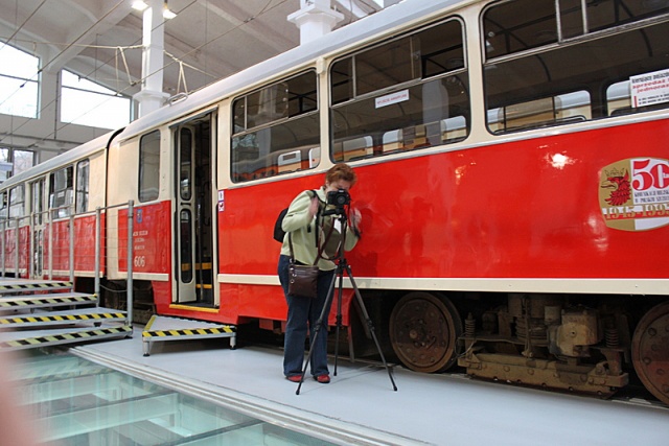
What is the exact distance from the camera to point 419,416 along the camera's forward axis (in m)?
3.04

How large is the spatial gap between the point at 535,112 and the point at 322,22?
711cm

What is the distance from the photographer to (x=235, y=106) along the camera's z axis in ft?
17.3

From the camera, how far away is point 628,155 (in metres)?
2.87

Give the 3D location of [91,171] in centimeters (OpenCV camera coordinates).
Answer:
(-375, -79, 796)

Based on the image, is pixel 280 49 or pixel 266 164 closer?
pixel 266 164

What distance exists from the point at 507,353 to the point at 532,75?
1.94m

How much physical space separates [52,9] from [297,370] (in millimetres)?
17936

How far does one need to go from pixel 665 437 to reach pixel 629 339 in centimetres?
75

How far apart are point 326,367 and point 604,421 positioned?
6.21 feet

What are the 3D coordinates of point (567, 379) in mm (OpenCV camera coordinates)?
(1517, 1023, 3367)

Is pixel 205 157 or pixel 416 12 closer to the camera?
pixel 416 12

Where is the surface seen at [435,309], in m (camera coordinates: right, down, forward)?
(0.77, 0.66, 3.92)

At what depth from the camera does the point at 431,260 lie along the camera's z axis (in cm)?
363

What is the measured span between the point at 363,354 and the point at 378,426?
1.83 m

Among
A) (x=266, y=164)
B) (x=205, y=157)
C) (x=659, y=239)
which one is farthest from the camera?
(x=205, y=157)

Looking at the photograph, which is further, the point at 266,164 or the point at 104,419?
the point at 266,164

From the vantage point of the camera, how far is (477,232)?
3410 mm

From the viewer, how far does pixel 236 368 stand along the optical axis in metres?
4.46

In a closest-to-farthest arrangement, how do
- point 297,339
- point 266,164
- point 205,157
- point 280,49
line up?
point 297,339, point 266,164, point 205,157, point 280,49

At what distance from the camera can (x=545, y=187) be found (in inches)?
124

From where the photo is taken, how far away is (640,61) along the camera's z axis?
9.60ft

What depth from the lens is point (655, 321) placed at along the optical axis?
3.04 metres
